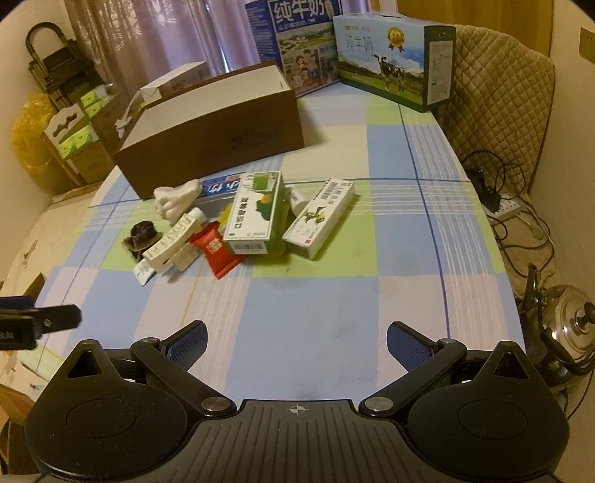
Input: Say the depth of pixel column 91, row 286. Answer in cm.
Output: Somewhere near 37.2 cm.
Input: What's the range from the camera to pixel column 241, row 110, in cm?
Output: It's about 39.4 cm away.
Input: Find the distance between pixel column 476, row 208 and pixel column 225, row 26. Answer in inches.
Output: Close to 63.1 in.
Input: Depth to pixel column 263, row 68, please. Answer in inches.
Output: Somewhere near 21.0 in.
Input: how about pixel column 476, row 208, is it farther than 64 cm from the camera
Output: no
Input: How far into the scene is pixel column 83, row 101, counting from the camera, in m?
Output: It's roughly 1.053 m from the lens.
